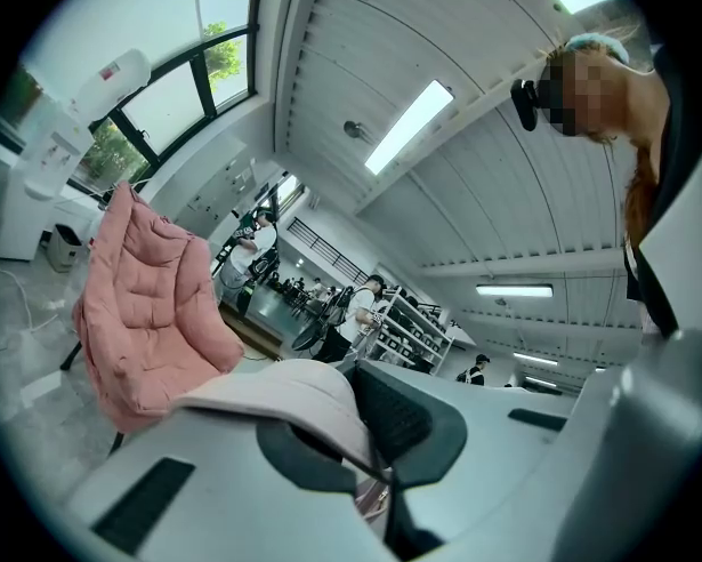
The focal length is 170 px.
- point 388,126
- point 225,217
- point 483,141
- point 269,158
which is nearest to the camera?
point 483,141

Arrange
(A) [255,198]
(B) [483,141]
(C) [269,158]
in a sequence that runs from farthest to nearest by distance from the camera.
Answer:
(A) [255,198] > (C) [269,158] > (B) [483,141]

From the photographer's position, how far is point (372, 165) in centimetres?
181.4

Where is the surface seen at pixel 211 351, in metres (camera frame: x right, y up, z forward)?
(-0.652, -0.332, 0.656)

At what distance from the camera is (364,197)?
2944 millimetres

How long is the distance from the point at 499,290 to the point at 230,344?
3.262 meters

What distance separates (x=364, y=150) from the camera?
81.08 inches

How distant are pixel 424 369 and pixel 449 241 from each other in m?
2.156

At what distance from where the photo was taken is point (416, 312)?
3.290 metres

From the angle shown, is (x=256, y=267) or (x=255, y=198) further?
(x=255, y=198)

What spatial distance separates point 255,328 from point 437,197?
10.978 feet

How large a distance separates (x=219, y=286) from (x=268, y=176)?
2.842 m

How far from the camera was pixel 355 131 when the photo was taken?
4.872ft

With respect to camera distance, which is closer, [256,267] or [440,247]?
[256,267]

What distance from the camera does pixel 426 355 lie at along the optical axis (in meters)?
3.654

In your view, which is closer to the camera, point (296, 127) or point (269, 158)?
point (296, 127)

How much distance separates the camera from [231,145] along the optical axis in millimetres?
1433

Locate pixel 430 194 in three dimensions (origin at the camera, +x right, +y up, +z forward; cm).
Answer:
(109.7, 118.6, 210.3)

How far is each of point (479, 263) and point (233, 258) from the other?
3590mm

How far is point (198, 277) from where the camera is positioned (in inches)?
31.11

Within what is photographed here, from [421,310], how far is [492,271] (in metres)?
1.608

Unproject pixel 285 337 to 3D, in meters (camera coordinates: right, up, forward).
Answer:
(-1.256, -1.096, 3.157)

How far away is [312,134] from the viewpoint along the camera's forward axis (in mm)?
2203
